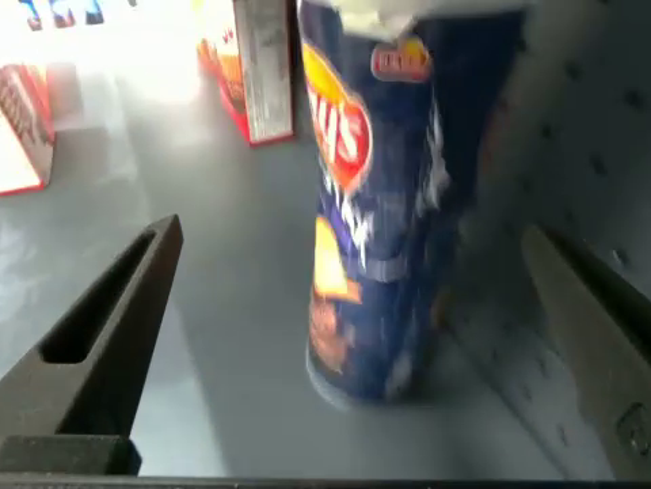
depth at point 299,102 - 42 cm
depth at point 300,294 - 33 cm
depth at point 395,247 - 16 cm
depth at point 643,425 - 8 cm
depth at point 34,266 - 33 cm
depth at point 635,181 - 16 cm
